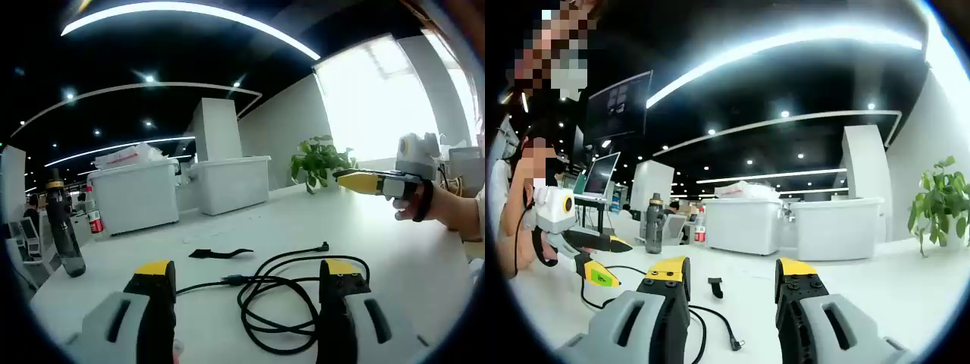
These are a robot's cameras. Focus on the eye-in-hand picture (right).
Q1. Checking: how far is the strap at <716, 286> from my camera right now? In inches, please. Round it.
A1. 12in

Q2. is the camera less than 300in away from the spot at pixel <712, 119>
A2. yes

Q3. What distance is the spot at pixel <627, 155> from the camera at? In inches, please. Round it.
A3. 178in

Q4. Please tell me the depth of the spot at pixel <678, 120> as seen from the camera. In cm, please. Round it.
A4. 314cm

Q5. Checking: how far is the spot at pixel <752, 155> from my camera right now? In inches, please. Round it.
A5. 169in

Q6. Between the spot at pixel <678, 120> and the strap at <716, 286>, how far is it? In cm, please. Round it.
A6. 346cm

